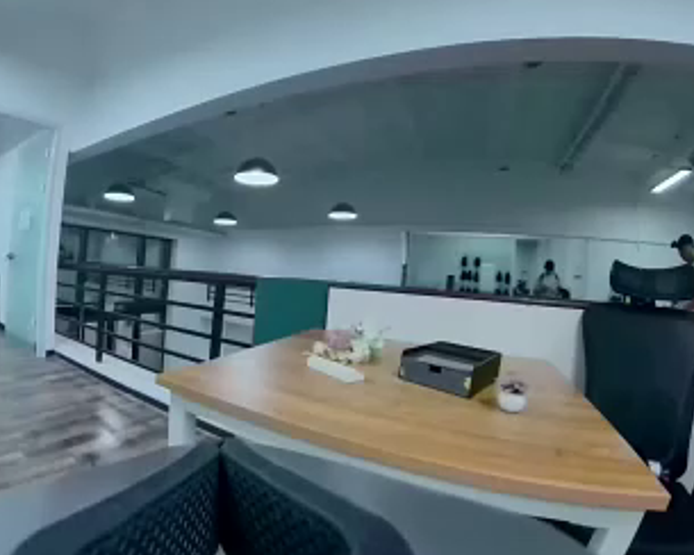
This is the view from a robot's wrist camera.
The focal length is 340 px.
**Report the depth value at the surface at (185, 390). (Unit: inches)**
~26.7 inches

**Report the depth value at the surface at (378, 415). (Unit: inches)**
~27.6 inches

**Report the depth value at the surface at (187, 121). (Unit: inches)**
~88.7 inches

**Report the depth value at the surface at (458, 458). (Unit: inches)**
~21.5 inches

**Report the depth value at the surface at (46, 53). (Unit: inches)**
~81.0 inches

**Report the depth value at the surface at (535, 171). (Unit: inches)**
~212.4 inches

